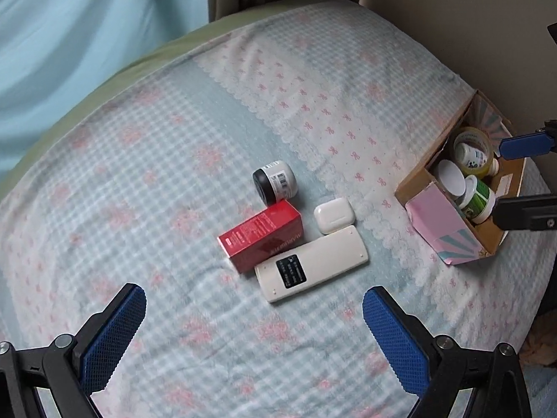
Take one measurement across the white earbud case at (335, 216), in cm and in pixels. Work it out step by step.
Physical span ≈ 4.3 cm
Opposite edges: (329, 201), (340, 229)
Span in pixels = √((340 − 329)² + (229 − 201)²) = 30 px
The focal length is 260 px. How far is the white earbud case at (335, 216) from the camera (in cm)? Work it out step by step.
Distance = focal length × physical span ÷ span in pixels = 260 × 4.3 ÷ 30 = 37.3 cm
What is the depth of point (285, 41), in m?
0.491
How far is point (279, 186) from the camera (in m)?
0.338
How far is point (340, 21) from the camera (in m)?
0.518
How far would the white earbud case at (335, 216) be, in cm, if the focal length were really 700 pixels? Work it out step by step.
Distance = focal length × physical span ÷ span in pixels = 700 × 4.3 ÷ 30 = 100.3 cm
